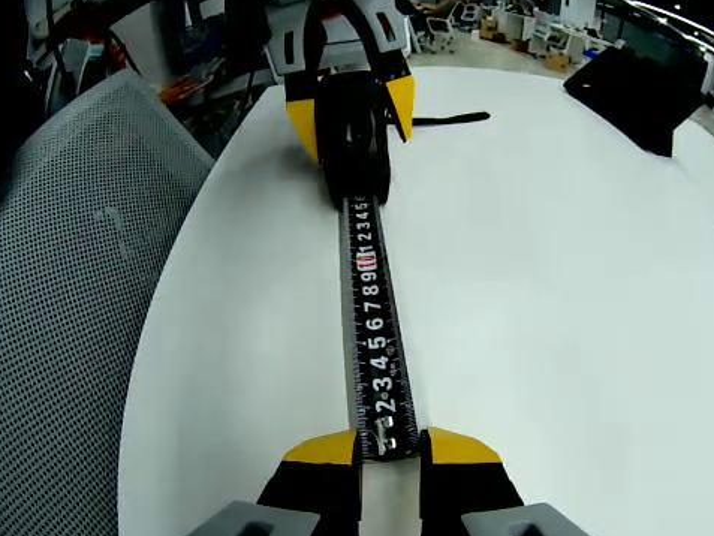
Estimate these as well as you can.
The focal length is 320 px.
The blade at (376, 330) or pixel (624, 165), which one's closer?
The blade at (376, 330).
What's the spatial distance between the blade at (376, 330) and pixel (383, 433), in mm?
About 50 mm.
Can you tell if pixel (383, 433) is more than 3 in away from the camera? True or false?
True.
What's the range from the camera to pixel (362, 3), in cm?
About 16.7 cm.
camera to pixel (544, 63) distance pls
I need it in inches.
About 110.2 in.
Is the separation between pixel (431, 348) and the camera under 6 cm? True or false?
False.
